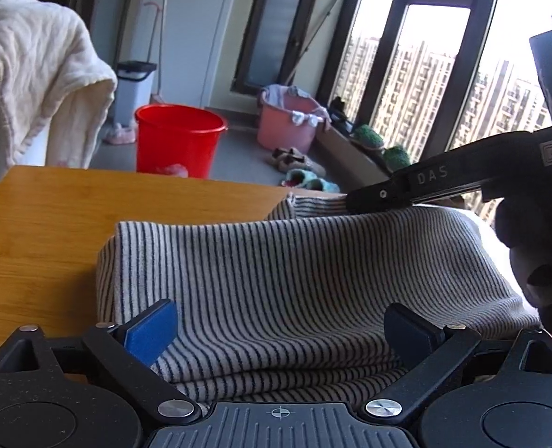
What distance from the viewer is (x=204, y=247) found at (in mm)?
160

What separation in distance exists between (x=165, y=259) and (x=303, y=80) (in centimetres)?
258.8

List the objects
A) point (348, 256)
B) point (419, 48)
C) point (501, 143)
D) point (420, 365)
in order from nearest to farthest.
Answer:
point (420, 365) → point (501, 143) → point (348, 256) → point (419, 48)

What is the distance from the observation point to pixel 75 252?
202mm

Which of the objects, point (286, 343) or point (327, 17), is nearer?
point (286, 343)

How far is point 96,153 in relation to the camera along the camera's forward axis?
149.7 centimetres

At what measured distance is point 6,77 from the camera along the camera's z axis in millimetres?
224

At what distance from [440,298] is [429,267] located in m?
0.019

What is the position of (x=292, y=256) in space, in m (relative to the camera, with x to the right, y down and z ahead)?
(0.008, 0.015, 0.167)

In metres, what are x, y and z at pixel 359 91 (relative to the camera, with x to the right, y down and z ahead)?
(0.540, -0.857, 2.130)

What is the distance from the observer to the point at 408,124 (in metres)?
1.658

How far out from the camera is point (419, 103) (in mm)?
1573

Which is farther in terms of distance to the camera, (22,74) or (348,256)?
(22,74)

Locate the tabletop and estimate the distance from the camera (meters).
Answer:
(43, 231), 0.208 meters

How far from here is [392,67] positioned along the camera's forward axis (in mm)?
1784

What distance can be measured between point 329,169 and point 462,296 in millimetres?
1860

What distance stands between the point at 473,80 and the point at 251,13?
5.306 feet

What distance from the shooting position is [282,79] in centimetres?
243.7
